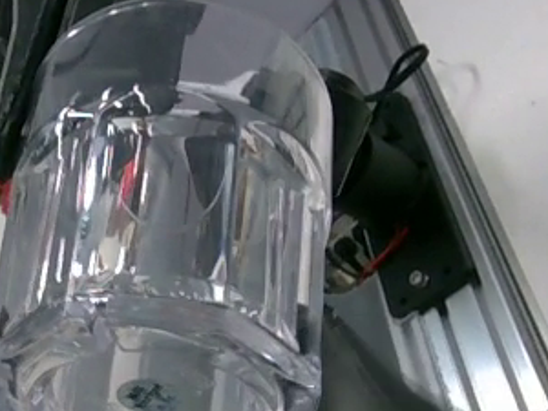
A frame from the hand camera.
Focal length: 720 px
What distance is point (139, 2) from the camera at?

About 162 millimetres.

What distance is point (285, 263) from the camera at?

About 134 millimetres.

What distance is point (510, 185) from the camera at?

About 510 millimetres.

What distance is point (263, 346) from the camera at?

About 122 millimetres.

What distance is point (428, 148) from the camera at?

About 576 millimetres.

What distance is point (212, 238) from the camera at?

About 126 millimetres.

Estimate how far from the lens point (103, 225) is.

About 124 millimetres.

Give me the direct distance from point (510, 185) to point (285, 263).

About 408 millimetres.

